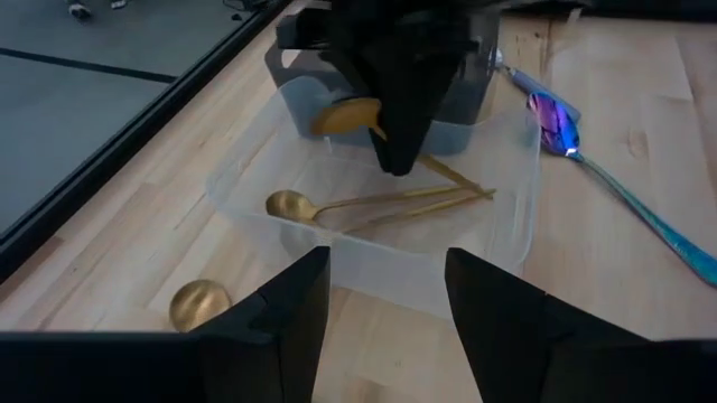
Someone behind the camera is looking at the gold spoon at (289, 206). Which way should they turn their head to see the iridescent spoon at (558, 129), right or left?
Right

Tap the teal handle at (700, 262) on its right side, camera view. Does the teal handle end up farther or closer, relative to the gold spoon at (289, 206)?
Closer

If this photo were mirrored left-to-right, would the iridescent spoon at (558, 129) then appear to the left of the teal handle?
No

